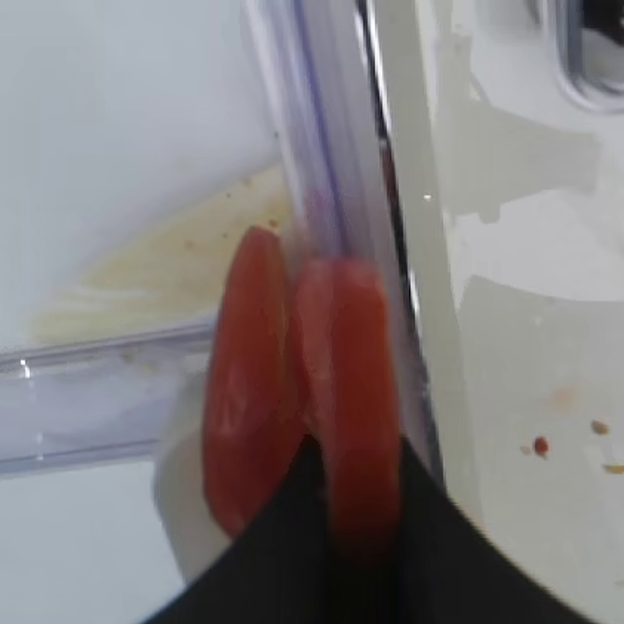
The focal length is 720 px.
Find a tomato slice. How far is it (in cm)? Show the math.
Position in the image: (254, 430)
Edge pixels: (208, 382), (294, 382)
Span in the image = 294 − 208 = 86 px
True span ≈ 1.5 cm
Depth = focal length × true span ÷ span in the image = 720 × 1.5 ÷ 86 = 12.6 cm
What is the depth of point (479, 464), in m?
0.19
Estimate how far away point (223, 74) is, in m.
0.15
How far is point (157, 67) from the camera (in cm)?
15.1
